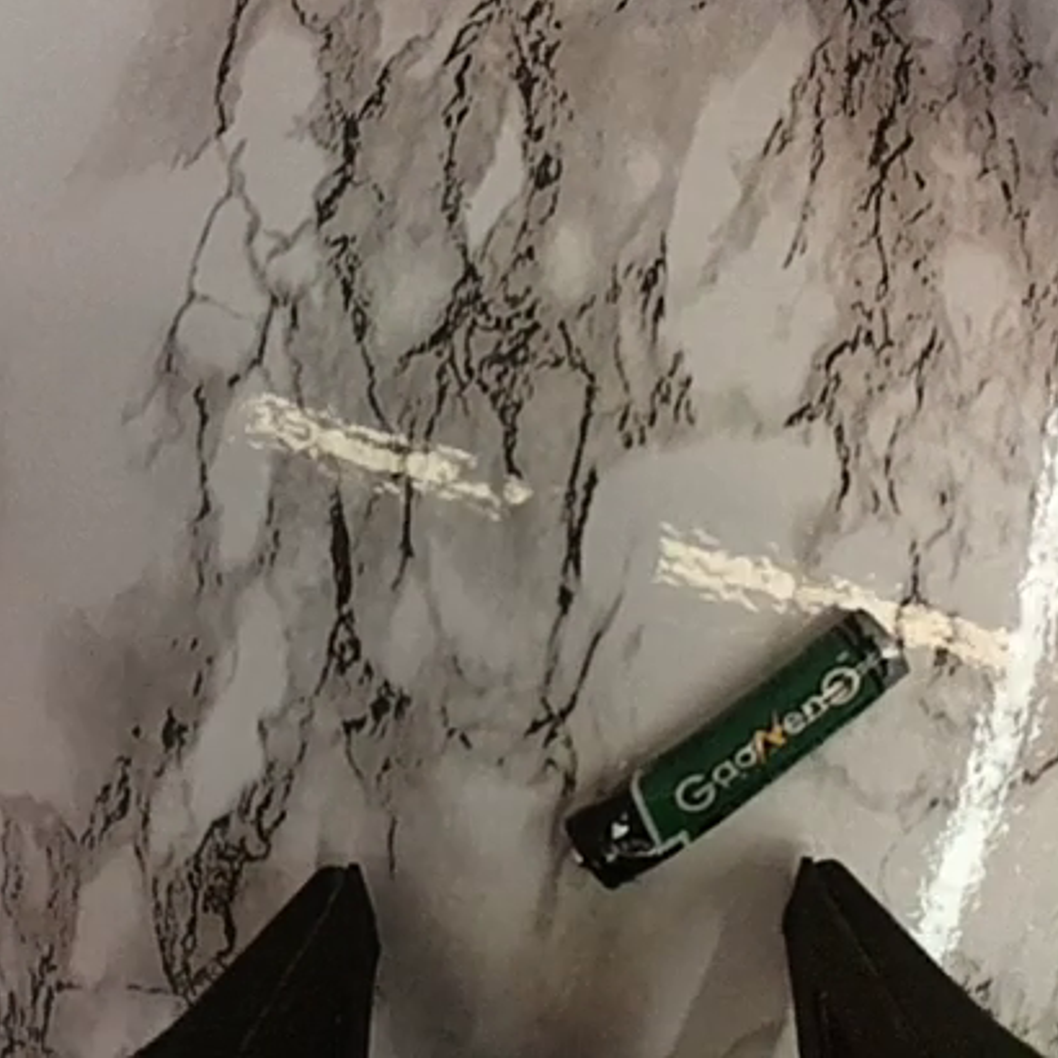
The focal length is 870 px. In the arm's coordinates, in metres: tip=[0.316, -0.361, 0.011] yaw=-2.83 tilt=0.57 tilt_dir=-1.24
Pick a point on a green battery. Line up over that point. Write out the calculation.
Green battery: at (695, 785)
Where the gripper would land: (580, 901)
Gap right in the image ~ 0.013 m
Gap up in the image ~ 0.016 m
Image right, in the arm's axes = (cos(yaw), sin(yaw)) = (cos(-2.83), sin(-2.83)) = (-0.952, -0.307)
Image up, in the arm's axes = (-sin(yaw), cos(yaw)) = (0.307, -0.952)
Move = gap right * image right + gap up * image up = 0.013 * (-0.952, -0.307) + 0.016 * (0.307, -0.952) = (-0.007, -0.019) m
New position = tip + move = (0.316, -0.361) + (-0.007, -0.019) = (0.309, -0.380) m
Distance to move = sqrt((-0.007)**2 + (-0.019)**2) = 0.02025 m
Already lined up (within 0.02 m)? 0.02025 >= 0.02, so no
